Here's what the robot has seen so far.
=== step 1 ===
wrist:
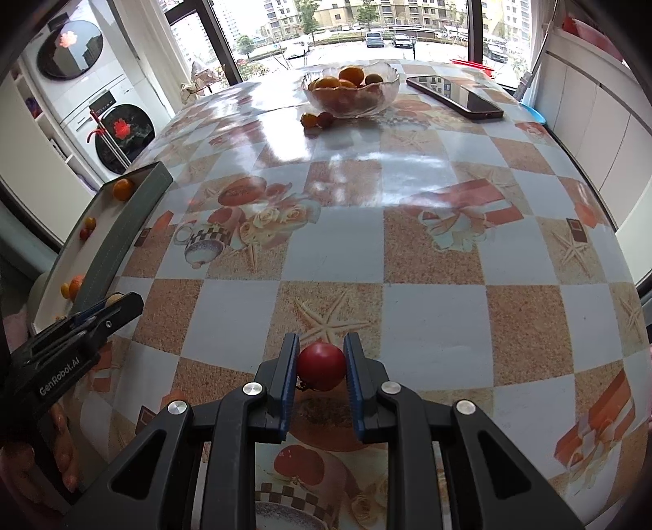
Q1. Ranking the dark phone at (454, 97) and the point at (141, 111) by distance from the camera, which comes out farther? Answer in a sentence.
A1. The more distant is the point at (141, 111).

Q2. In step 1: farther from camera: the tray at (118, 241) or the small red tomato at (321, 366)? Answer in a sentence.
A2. The tray is farther.

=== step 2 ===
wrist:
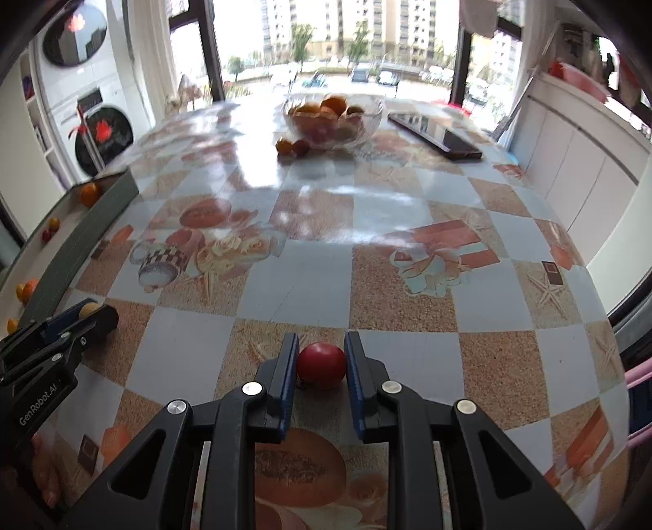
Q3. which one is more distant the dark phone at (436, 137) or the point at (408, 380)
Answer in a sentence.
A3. The dark phone at (436, 137) is the more distant one.

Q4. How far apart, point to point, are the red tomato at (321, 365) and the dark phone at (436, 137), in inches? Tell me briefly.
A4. About 13.2 inches apart.

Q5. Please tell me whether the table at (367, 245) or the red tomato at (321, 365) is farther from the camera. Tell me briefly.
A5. The table.

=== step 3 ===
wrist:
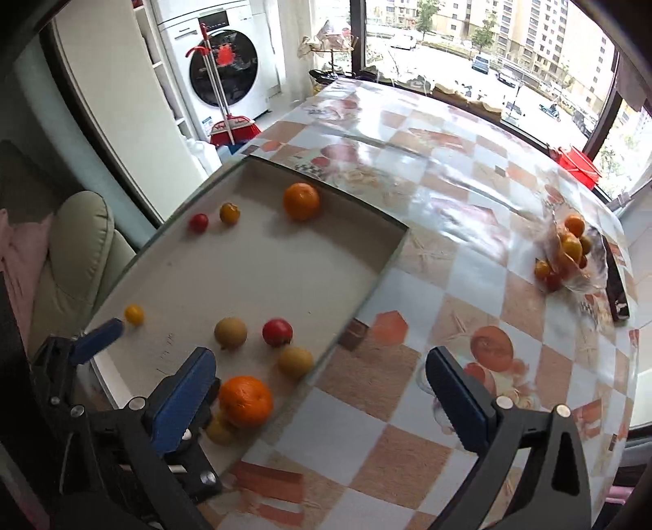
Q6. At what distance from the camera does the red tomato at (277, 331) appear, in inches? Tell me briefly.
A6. 7.3 inches from the camera.

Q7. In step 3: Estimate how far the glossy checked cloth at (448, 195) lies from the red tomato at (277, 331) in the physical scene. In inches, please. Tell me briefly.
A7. 9.8 inches

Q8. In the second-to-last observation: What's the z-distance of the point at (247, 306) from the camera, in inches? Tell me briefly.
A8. Around 5.7 inches.

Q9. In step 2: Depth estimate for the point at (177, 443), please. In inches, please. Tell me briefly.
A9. About 1.9 inches.

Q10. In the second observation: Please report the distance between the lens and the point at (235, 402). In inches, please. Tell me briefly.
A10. Roughly 2.7 inches from the viewpoint.

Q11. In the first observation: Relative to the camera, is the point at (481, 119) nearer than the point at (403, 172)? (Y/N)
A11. N

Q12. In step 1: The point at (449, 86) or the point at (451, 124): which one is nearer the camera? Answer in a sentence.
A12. The point at (451, 124) is closer.

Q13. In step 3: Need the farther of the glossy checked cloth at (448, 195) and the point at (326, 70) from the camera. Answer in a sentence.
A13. The point at (326, 70) is further away.

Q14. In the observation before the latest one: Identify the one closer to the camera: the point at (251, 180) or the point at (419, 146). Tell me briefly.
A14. the point at (251, 180)

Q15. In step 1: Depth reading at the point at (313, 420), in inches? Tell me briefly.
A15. Roughly 4.6 inches.

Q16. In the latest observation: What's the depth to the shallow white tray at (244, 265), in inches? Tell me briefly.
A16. 9.2 inches.

